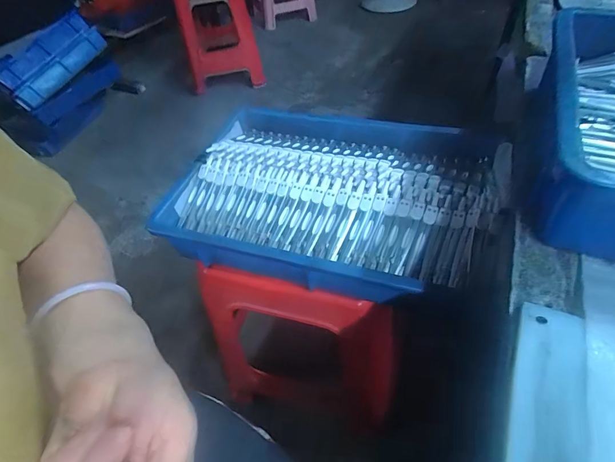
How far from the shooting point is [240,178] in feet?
1.644

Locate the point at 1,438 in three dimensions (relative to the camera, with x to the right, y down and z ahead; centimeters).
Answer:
(-15.3, 10.4, 17.9)

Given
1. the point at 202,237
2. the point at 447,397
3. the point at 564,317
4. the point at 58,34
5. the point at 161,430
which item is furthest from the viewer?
the point at 58,34

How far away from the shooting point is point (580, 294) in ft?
0.786

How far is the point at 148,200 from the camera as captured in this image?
3.925 feet

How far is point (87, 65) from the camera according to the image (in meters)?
1.394

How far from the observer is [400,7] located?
198.5 centimetres

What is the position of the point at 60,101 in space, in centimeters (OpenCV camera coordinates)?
(-92.6, -48.6, 134.8)

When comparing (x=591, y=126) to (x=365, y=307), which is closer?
(x=591, y=126)

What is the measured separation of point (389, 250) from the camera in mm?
425

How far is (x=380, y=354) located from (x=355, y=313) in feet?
1.047

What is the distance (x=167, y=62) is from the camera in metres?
1.787

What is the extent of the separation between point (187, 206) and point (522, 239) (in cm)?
40.3

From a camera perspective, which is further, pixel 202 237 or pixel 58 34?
pixel 58 34

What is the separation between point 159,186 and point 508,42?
143.6cm

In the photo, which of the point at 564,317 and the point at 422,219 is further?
the point at 422,219

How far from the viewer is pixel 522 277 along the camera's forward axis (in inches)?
10.07

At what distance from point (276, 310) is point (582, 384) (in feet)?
1.206

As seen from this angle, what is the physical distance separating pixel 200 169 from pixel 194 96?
4.895ft

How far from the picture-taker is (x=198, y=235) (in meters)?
0.429

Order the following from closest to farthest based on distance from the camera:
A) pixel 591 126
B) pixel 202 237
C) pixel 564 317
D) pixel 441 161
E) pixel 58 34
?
pixel 564 317
pixel 591 126
pixel 202 237
pixel 441 161
pixel 58 34

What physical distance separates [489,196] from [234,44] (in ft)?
5.419

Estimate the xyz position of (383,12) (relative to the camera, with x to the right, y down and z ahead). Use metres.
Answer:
(0.442, -1.268, 2.083)
